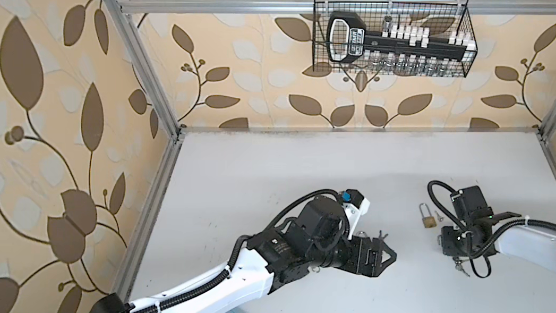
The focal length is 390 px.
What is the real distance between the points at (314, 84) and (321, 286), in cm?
56.4
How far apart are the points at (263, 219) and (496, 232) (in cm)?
41.0
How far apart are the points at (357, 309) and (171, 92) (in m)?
0.822
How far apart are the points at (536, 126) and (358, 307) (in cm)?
83.7
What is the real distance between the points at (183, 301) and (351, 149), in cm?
85.4
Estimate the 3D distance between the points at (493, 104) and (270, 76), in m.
0.676
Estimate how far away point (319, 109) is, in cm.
121.4
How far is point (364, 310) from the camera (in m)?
0.886
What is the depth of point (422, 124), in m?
1.247
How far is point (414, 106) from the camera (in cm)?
119.6
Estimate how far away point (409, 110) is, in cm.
120.9
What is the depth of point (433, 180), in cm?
85.9
